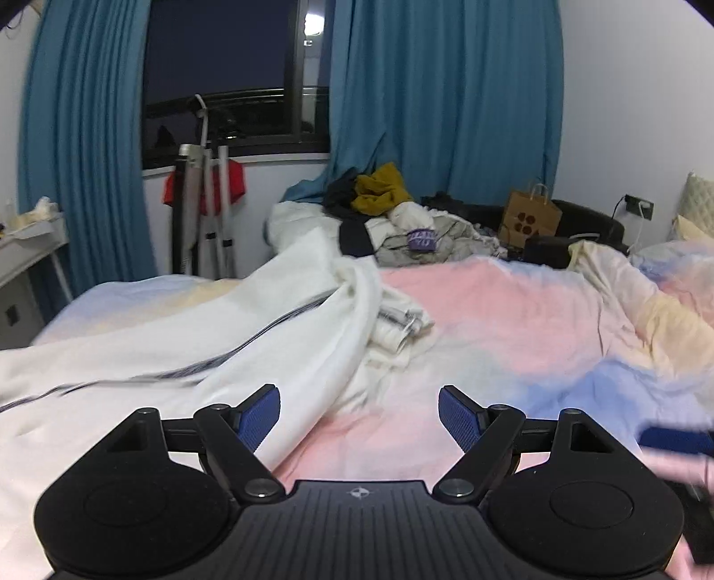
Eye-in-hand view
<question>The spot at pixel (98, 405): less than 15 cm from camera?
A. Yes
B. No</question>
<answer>B. No</answer>
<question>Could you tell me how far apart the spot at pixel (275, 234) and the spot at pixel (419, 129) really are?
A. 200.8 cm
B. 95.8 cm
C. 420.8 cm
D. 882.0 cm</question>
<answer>B. 95.8 cm</answer>
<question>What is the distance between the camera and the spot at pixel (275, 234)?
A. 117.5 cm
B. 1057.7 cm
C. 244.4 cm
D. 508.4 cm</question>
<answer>A. 117.5 cm</answer>
